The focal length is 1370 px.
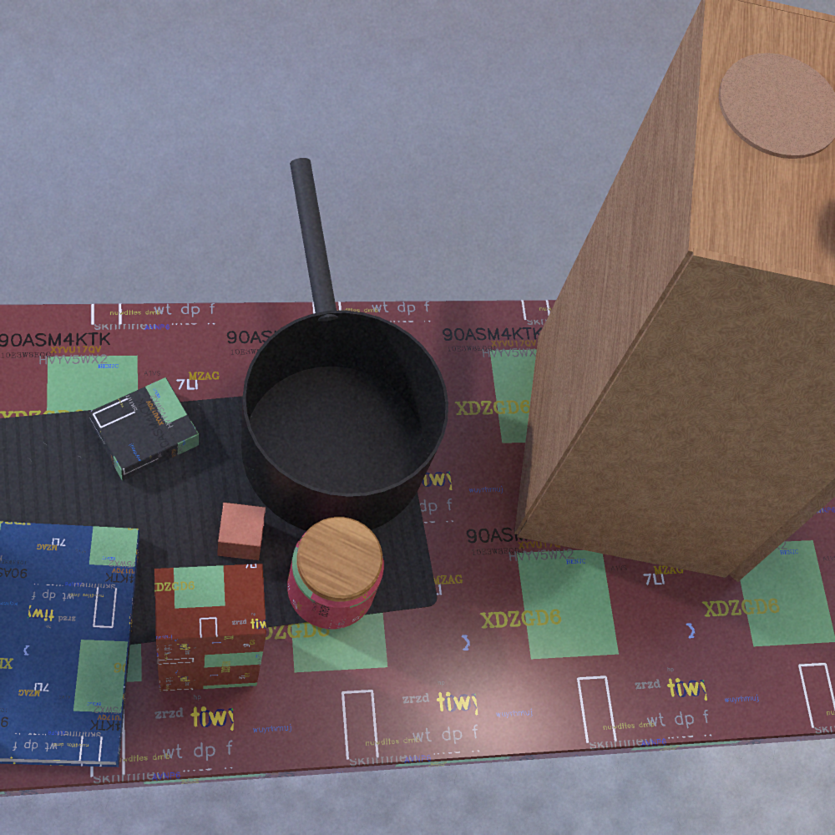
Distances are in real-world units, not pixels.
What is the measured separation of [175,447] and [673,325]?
577 mm

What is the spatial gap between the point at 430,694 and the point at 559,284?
2.920 ft

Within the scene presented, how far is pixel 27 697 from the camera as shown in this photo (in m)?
1.25

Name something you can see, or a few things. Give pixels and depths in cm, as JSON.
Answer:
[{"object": "pot", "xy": [338, 403], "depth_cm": 144.6}, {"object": "box", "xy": [144, 428], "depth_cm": 137.4}]

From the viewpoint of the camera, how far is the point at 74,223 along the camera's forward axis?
1791 millimetres

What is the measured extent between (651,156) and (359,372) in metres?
0.47

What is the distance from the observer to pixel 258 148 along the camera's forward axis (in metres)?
1.68

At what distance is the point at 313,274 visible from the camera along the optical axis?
137.4cm

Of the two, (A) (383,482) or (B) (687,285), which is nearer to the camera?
(B) (687,285)

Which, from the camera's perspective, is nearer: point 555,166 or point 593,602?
point 593,602

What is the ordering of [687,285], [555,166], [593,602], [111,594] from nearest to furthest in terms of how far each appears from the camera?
[687,285] < [111,594] < [593,602] < [555,166]

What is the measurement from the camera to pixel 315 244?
1379 mm

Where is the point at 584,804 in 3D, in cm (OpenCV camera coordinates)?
(26.0, 60.1, 213.0)

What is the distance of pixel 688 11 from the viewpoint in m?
1.53

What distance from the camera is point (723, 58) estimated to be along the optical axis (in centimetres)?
100.7

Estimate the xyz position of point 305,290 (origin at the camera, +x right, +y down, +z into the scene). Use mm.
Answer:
(-164, -185, 2007)

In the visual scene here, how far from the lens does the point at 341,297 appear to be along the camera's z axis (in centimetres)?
203.5

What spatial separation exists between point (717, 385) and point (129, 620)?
0.59 metres
